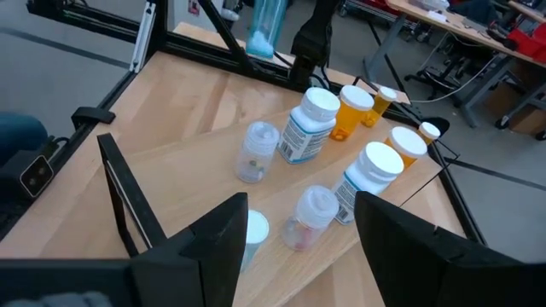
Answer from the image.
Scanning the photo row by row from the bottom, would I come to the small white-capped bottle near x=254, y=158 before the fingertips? No.
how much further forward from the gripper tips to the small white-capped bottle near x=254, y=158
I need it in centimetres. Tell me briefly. 14.7cm.
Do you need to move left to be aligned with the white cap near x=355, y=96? No.
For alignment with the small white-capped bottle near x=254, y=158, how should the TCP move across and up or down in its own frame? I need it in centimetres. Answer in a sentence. You'd move 2.9cm left and 3.9cm down.
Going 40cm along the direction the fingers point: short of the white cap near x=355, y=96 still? No.
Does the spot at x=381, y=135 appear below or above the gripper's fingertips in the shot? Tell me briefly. The spot at x=381, y=135 appears above the gripper's fingertips in the shot.
